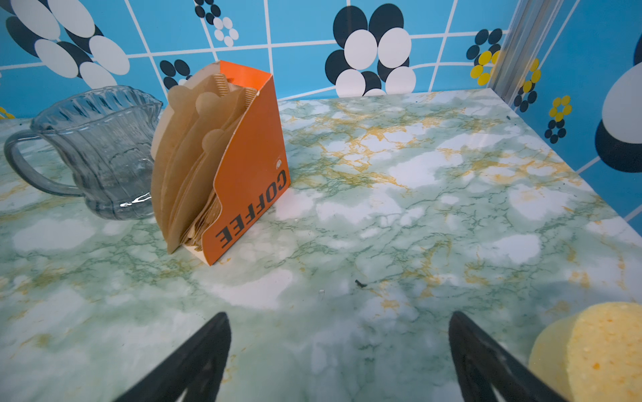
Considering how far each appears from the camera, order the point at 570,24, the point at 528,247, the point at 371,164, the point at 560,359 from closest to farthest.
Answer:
the point at 560,359 → the point at 528,247 → the point at 371,164 → the point at 570,24

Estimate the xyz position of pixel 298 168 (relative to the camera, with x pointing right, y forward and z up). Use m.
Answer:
(-0.050, 0.272, 0.031)

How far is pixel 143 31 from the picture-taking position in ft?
1.183

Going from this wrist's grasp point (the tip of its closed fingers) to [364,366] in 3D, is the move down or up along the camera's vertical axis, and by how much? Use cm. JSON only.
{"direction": "down", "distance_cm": 5.2}

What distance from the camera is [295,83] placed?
1.349ft

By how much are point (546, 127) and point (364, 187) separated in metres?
0.314

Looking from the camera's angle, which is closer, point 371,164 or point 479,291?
point 479,291

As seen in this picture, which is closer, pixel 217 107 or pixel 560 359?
pixel 560 359

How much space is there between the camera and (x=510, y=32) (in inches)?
14.05

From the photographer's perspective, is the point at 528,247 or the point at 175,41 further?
the point at 175,41

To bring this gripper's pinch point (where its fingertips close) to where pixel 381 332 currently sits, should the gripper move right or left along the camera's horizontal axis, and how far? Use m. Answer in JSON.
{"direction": "right", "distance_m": 0.030}

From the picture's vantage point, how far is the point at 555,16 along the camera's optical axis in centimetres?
31.5

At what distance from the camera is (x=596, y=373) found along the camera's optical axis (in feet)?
0.358

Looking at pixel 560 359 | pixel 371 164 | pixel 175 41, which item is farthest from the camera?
pixel 175 41

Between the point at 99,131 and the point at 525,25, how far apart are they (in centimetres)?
53.3

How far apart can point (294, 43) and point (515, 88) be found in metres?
0.381

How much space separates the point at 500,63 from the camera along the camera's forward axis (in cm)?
38.4

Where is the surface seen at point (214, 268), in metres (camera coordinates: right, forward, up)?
(-0.108, 0.192, -0.059)

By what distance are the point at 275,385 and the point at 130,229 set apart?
20.8 cm

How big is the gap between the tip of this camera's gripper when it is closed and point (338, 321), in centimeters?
7.6

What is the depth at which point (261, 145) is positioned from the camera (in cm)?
18.1

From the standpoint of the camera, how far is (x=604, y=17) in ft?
0.852

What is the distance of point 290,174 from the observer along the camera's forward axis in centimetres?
26.5

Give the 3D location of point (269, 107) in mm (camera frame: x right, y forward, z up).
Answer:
(-55, 175, 65)

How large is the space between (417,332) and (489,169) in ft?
0.627

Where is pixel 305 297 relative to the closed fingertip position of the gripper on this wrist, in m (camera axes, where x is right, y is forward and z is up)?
(-0.025, 0.078, -0.024)

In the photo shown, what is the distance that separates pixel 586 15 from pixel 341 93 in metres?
0.338
